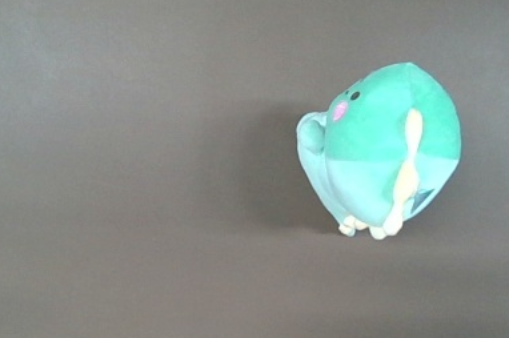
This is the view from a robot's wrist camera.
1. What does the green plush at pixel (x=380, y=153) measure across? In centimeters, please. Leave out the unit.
10.9
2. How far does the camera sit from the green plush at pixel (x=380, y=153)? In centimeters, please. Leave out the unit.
38.3
